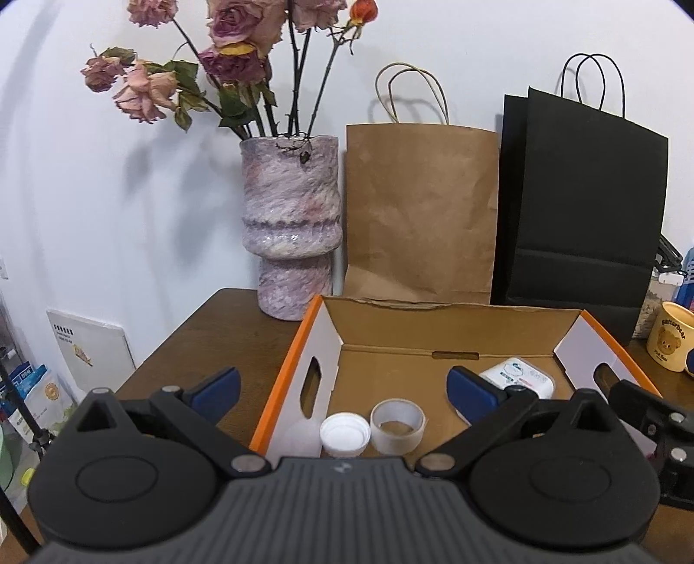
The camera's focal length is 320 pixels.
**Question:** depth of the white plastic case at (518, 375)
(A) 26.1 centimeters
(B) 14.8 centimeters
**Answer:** (A) 26.1 centimeters

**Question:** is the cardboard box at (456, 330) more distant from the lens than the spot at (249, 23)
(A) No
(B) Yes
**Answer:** (B) Yes

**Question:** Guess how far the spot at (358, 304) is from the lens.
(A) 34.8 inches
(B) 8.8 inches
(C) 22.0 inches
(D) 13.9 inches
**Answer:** (D) 13.9 inches

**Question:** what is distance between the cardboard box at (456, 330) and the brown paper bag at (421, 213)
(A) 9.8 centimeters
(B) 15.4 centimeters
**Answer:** (B) 15.4 centimeters

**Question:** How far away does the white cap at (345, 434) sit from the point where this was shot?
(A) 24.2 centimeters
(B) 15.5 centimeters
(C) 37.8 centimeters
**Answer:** (A) 24.2 centimeters

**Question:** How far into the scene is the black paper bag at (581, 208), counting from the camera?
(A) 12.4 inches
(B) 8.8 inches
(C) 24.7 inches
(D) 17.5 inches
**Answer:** (A) 12.4 inches

